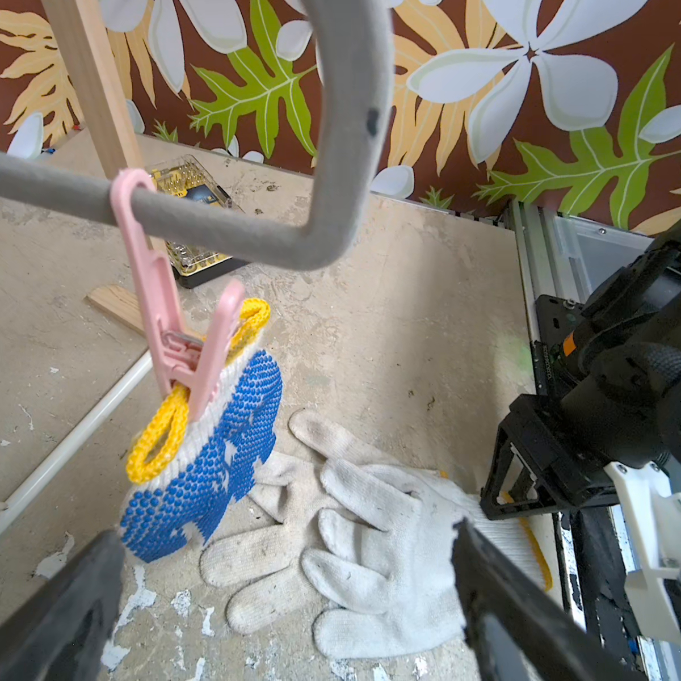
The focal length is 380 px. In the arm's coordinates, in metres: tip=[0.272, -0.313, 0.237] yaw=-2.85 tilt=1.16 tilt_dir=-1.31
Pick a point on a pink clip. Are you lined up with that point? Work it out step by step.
Pink clip: pixel (188, 360)
Spot straight below the gripper: (271, 628)
Error right in the picture ≈ -0.033 m
Error up in the picture ≈ 0.049 m
Picture right, in the arm's axes = (cos(yaw), sin(yaw)) = (cos(-2.85), sin(-2.85)) = (-0.958, -0.287)
Picture up, in the arm's axes = (-sin(yaw), cos(yaw)) = (0.287, -0.958)
Move = error right × picture right + error up × picture up = -0.033 × (-0.958, -0.287) + 0.049 × (0.287, -0.958) = (0.046, -0.037) m
Goal = tip + move = (0.272, -0.313) + (0.046, -0.037) = (0.318, -0.350) m
Distance to move = √(0.046² + (-0.037)²) = 0.059 m
Lined up (within 0.02 m)? 0.059 ≥ 0.02, so no
